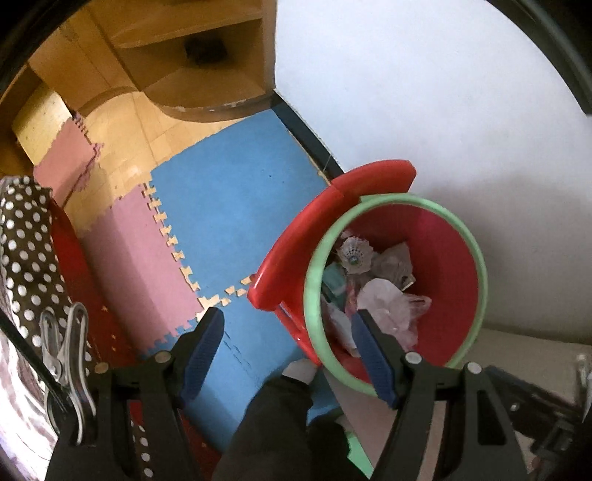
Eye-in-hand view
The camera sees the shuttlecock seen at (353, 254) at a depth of 37.3cm.
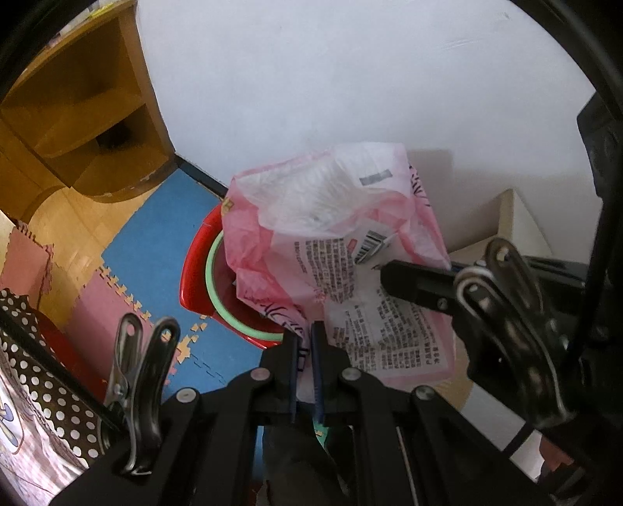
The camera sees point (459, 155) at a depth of 24.4cm.
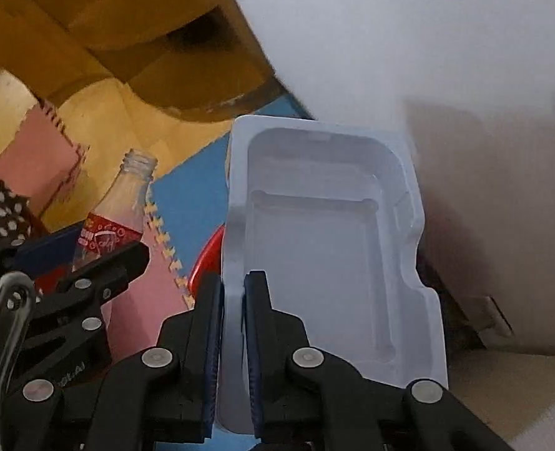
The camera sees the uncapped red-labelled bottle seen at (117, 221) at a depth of 18.1cm.
